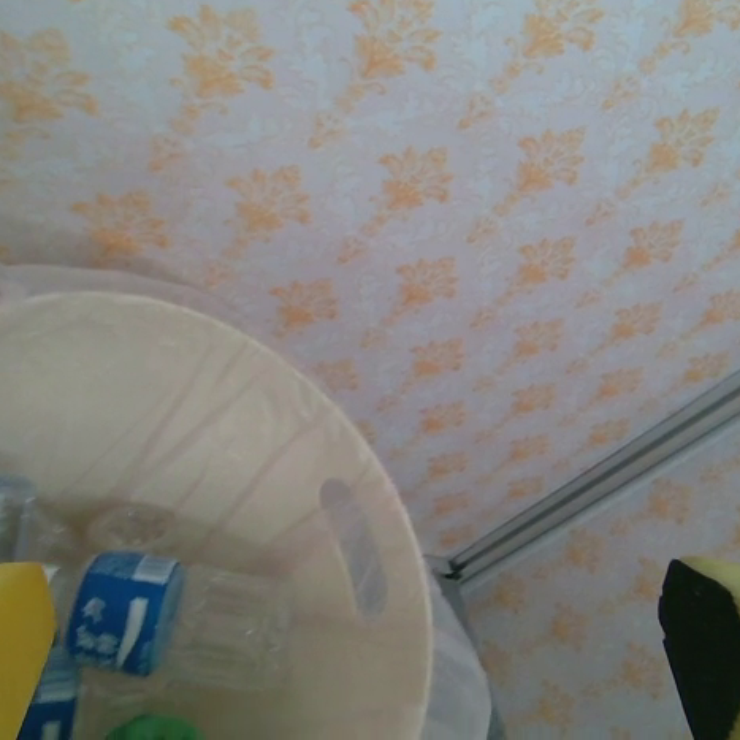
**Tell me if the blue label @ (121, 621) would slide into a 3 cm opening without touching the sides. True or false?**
false

